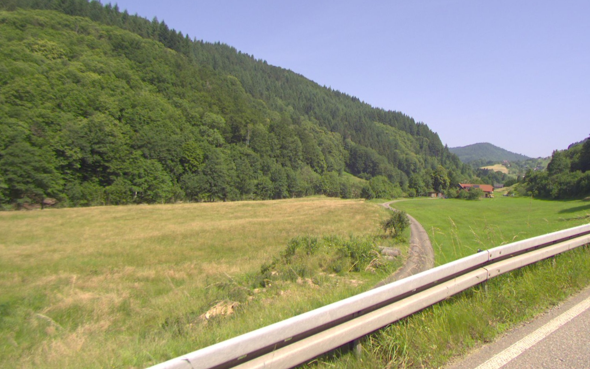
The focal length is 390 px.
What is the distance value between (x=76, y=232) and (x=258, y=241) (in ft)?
93.7

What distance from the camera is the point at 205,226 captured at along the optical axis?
2452 inches

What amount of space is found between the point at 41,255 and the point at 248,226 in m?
28.0

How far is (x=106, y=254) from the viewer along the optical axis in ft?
139

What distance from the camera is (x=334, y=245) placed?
111 feet

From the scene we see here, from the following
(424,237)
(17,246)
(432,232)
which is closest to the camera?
(17,246)

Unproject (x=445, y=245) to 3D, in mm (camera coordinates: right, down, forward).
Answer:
(20242, 7839, 51242)

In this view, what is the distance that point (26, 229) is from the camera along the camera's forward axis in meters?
61.0

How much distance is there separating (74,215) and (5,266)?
152 feet

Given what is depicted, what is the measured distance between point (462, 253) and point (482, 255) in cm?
292

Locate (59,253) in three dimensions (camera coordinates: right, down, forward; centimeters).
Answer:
(-2344, 663, 4128)

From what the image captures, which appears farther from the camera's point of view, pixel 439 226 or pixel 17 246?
pixel 439 226

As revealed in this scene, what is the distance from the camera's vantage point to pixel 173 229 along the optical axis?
6017 cm

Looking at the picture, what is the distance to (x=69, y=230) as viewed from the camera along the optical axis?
63.4 meters

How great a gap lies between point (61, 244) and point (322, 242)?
33.0m

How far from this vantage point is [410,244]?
1997 inches

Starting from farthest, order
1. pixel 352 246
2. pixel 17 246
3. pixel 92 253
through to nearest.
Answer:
pixel 17 246
pixel 92 253
pixel 352 246

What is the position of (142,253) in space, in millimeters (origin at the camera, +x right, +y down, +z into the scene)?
(-16254, 7078, 43544)

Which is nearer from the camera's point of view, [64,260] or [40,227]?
[64,260]

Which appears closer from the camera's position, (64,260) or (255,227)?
(64,260)

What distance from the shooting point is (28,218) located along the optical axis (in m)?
74.1

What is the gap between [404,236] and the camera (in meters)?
63.9

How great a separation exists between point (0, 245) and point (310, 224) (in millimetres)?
43998
